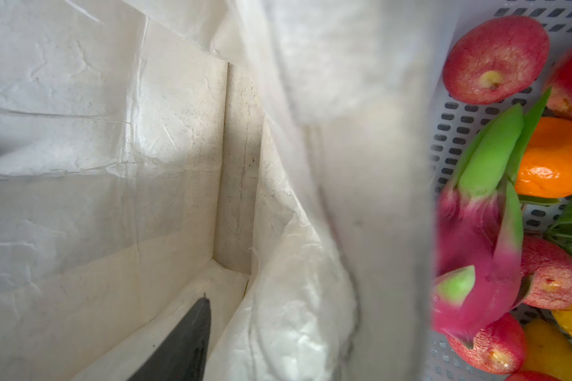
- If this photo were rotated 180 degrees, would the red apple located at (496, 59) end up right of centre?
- No
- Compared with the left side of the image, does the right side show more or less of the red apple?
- More
